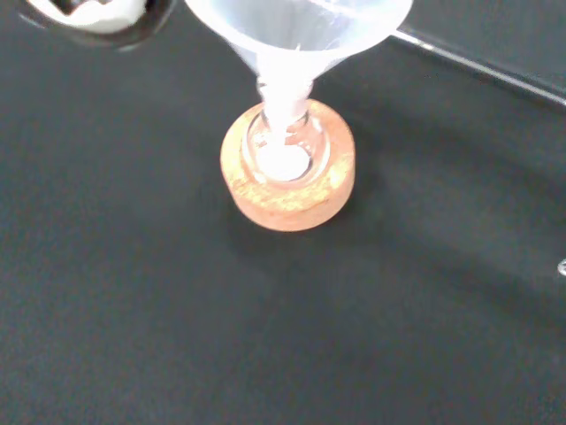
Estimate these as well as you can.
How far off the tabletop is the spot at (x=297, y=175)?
Its height is 3.3 cm.
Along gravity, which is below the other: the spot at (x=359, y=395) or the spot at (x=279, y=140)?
The spot at (x=359, y=395) is lower.
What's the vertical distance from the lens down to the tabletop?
It's 29.9 cm up.
